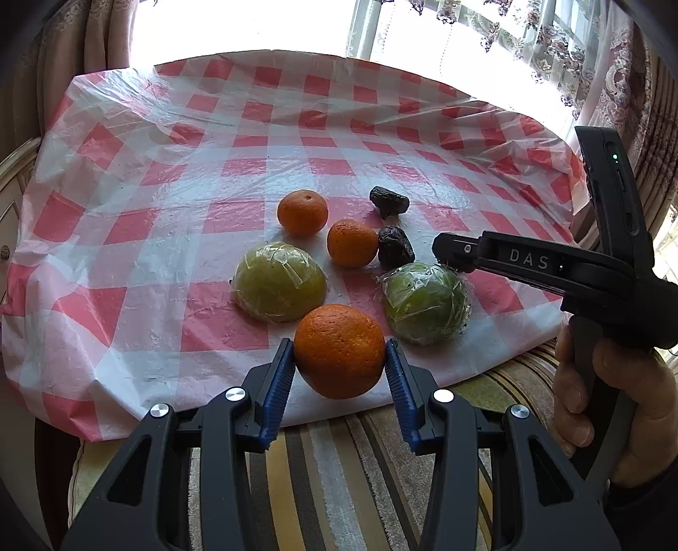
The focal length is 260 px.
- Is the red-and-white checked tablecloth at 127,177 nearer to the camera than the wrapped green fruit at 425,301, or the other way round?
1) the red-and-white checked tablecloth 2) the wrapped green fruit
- 2) the wrapped green fruit
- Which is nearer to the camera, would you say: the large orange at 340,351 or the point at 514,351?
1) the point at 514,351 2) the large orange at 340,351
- 2) the large orange at 340,351
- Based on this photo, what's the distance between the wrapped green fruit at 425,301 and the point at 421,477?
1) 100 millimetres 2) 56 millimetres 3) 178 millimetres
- 1) 100 millimetres
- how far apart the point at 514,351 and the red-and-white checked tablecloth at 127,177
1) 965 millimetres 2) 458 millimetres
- 2) 458 millimetres
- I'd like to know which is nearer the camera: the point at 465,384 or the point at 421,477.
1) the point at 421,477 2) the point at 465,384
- 1) the point at 421,477
